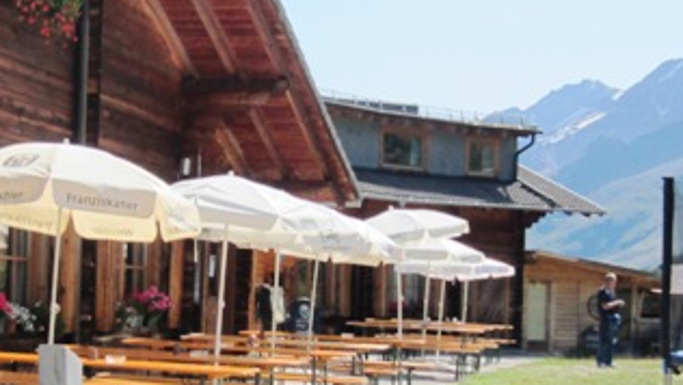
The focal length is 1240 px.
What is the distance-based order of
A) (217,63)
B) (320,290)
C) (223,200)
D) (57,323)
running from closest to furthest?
1. (223,200)
2. (57,323)
3. (217,63)
4. (320,290)

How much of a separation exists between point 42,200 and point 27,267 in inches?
216

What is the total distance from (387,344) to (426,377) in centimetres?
432

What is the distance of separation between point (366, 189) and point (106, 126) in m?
17.3

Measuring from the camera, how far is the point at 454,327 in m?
24.4

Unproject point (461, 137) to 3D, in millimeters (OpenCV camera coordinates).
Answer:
(3270, -1494, 34943)

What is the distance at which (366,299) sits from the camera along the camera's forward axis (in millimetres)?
30830

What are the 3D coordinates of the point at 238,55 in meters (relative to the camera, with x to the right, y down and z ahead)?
(-1.35, -1.79, 16.33)

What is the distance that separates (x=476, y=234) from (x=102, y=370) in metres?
22.6

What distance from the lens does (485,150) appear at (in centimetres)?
3545

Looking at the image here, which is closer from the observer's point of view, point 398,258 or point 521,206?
point 398,258

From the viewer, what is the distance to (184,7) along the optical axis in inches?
612

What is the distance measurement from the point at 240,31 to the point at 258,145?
2.41 meters

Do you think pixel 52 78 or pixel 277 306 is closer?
pixel 52 78

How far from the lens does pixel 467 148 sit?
35.0m

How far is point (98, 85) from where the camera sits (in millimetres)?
13712

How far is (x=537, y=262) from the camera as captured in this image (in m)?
35.1

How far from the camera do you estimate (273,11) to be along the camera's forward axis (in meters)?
15.0

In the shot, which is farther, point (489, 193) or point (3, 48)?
point (489, 193)

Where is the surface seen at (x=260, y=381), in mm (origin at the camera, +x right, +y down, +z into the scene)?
(-846, 1976, 12869)

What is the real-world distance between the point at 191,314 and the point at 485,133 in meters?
19.6

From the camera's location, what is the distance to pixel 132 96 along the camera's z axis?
49.0 ft

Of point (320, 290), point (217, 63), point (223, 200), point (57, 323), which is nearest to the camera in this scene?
point (223, 200)
